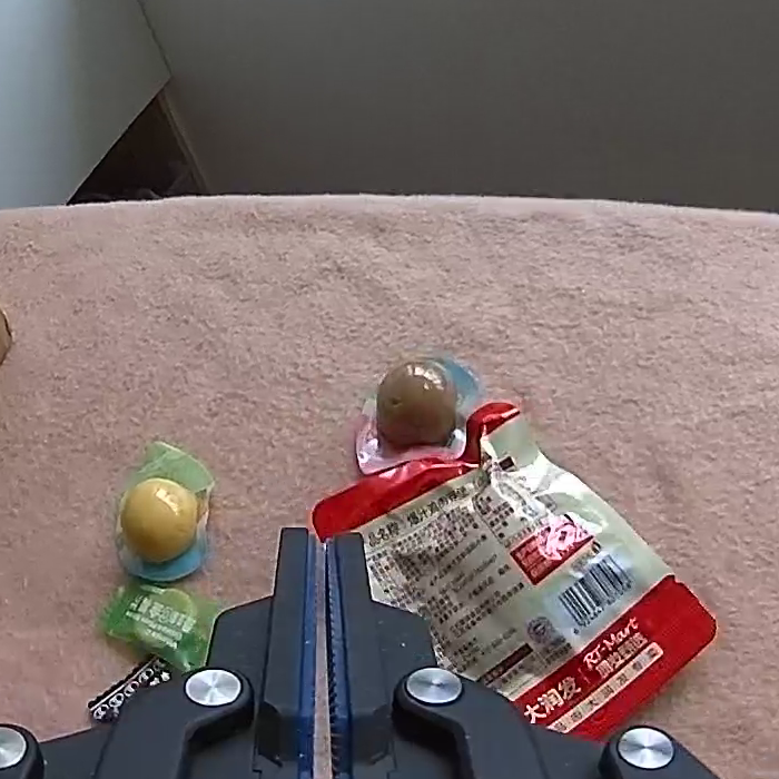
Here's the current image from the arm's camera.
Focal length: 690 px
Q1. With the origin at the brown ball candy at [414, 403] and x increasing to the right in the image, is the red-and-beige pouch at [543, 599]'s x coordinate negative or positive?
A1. positive

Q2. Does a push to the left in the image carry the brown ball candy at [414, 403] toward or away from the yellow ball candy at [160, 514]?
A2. toward

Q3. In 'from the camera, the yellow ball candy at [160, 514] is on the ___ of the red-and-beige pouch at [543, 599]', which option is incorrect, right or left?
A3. right

